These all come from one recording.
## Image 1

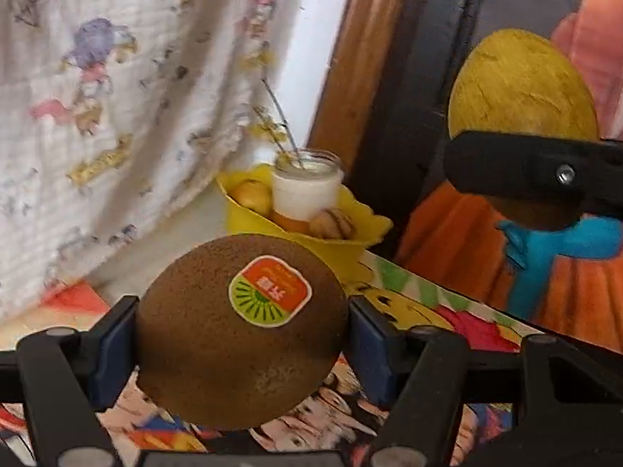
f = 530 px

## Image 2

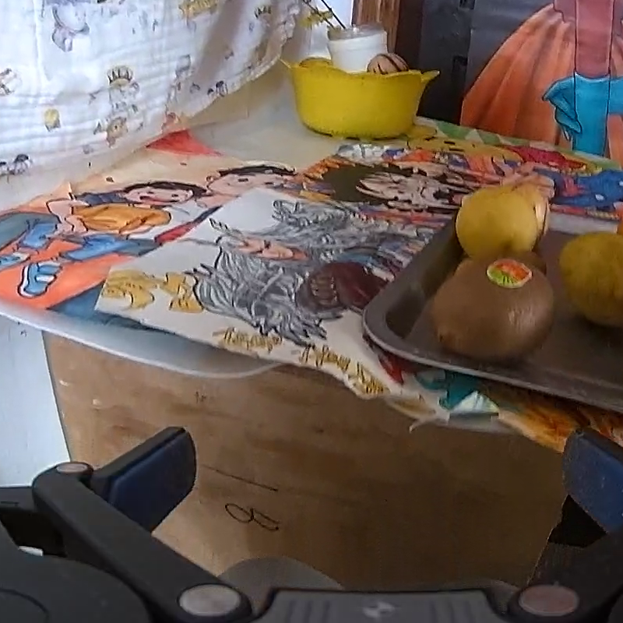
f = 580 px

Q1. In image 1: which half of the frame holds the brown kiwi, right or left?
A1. left

